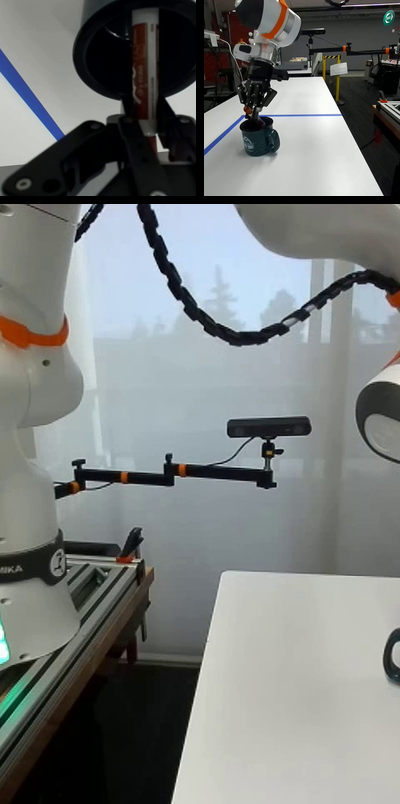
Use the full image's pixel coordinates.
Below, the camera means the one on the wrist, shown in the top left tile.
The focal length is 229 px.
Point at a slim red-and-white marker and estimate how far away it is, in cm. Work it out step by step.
Location: (145, 65)
Opposite edges: (132, 72), (157, 72)
Apparent size = 157 − 132 = 25 px
Actual size ≈ 1.7 cm
Depth = focal length × actual size / apparent size = 229 × 1.7 / 25 = 15.6 cm
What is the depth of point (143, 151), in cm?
9.3
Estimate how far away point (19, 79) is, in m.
0.32
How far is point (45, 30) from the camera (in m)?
0.26
